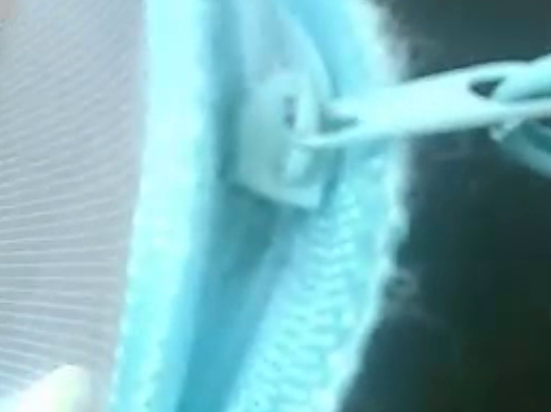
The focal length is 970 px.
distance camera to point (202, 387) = 11.9 cm
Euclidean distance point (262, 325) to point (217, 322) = 0.6 cm
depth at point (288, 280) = 12.3 cm
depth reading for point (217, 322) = 12.1 cm
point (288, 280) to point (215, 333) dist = 1.2 cm
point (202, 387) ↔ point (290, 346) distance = 1.2 cm
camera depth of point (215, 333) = 12.1 cm
